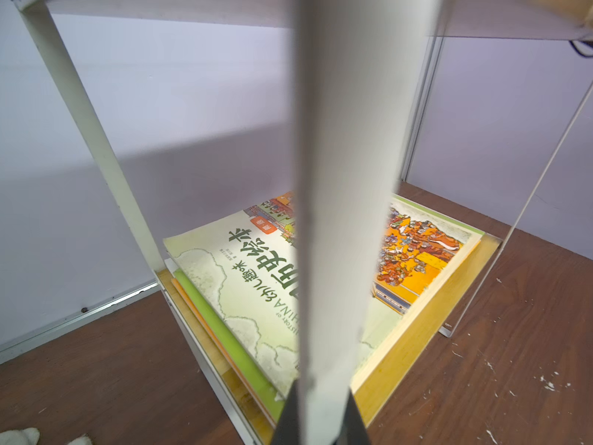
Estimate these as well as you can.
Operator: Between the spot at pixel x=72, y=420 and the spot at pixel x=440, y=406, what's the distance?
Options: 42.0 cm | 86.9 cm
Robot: 42.0 cm
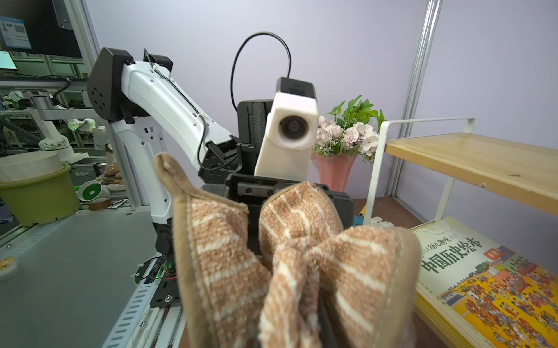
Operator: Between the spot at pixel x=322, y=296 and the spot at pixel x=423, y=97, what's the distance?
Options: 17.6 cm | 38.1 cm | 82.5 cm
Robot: 82.5 cm
